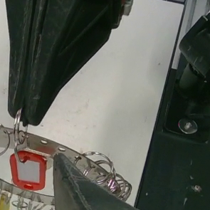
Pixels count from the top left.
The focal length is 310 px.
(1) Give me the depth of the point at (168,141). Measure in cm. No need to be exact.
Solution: 54 cm
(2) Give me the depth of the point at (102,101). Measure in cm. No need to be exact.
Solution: 57 cm
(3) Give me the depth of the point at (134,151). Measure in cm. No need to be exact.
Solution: 52 cm
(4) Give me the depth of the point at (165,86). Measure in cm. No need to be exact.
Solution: 61 cm
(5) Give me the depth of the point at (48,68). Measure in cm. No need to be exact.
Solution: 15 cm
